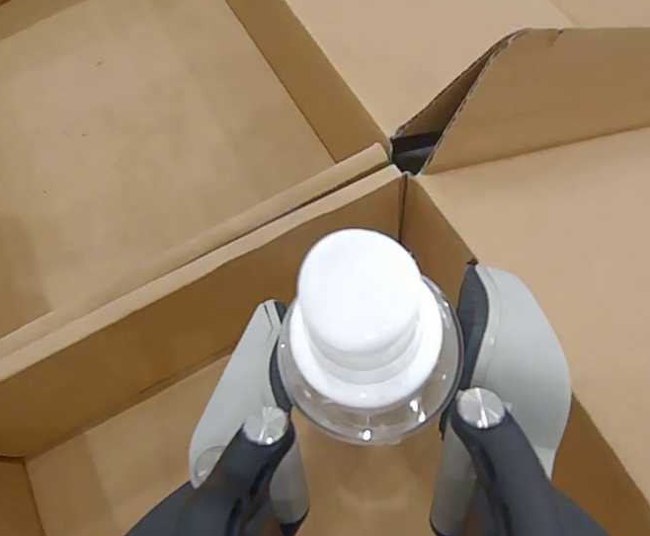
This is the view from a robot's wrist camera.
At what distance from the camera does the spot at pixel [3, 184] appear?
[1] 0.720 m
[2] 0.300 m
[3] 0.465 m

2

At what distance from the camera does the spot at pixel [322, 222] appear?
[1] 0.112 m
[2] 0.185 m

2

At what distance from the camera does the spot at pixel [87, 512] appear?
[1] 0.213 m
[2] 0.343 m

1

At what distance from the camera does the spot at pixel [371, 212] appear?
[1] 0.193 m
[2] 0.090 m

1

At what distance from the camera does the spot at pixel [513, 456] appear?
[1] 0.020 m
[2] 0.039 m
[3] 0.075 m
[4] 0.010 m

3

